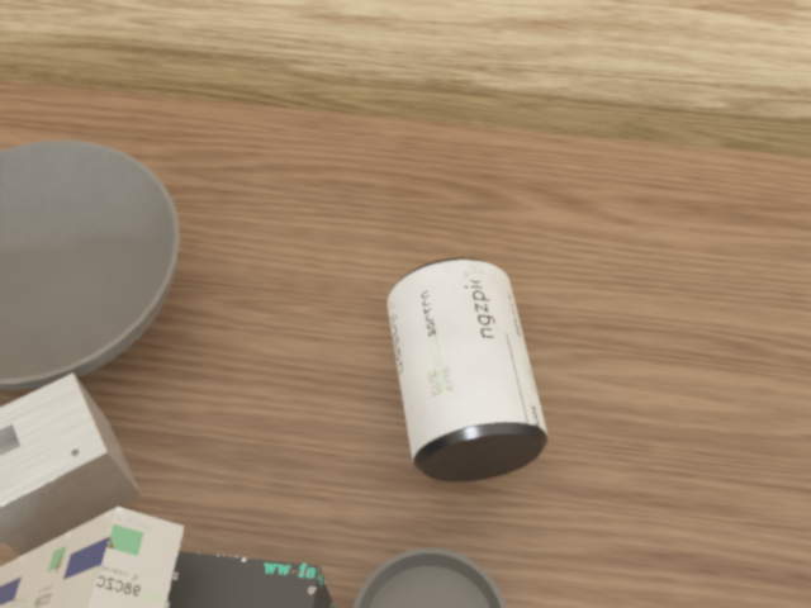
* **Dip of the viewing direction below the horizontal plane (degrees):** 59
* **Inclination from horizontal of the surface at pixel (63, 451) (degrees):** 0
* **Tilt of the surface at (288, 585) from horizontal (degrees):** 0
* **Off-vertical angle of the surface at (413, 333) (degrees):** 43
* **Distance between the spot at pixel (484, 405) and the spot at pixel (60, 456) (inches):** 8.6
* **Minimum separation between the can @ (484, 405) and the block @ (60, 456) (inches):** 6.1
